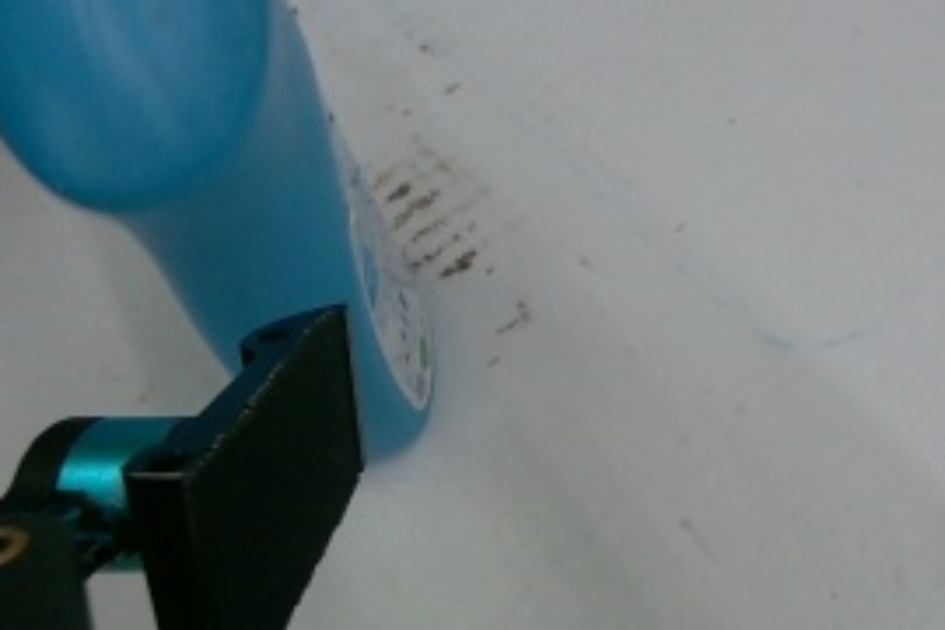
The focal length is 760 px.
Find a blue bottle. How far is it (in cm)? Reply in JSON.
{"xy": [138, 54], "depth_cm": 12.3}
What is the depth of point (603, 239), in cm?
29.2
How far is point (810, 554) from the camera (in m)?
0.227
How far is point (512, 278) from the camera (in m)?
0.284
